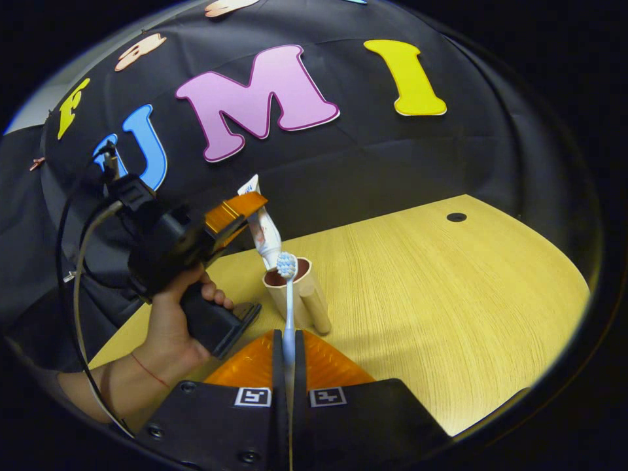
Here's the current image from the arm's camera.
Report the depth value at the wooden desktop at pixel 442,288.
0.263m
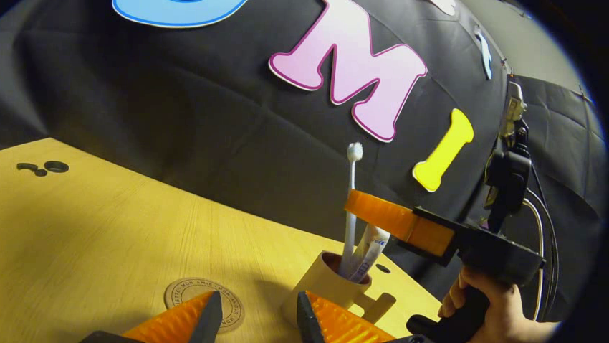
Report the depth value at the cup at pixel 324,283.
0.220m
